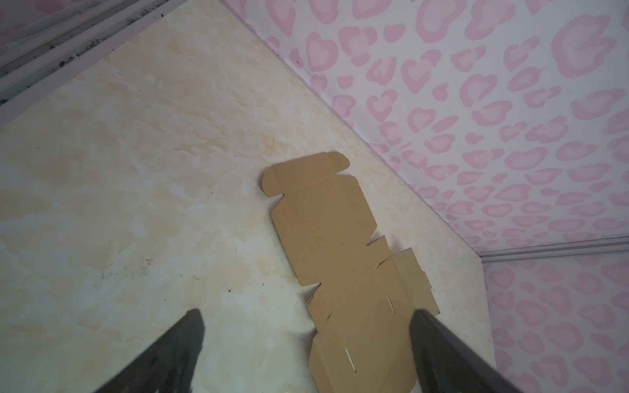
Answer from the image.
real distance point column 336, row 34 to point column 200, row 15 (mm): 250
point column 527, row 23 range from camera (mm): 354
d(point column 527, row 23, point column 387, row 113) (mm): 251
